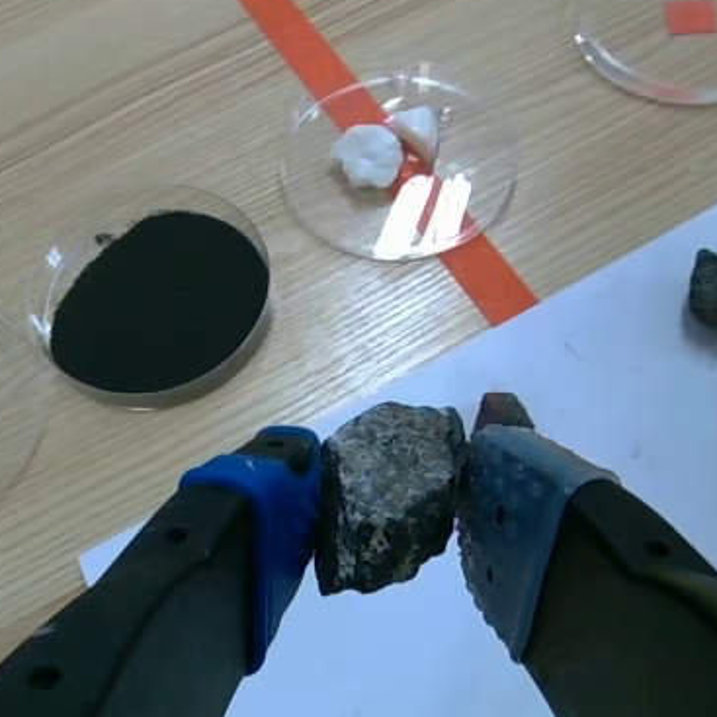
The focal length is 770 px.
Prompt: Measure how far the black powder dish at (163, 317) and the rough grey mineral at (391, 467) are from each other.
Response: That's roughly 169 mm.

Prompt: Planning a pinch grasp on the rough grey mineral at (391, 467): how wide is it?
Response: That'd be about 23 mm.

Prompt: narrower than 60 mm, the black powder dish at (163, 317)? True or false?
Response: false

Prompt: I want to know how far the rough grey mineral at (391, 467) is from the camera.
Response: It's 131 mm away.

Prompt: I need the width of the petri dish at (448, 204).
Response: About 94 mm, judging by the image.

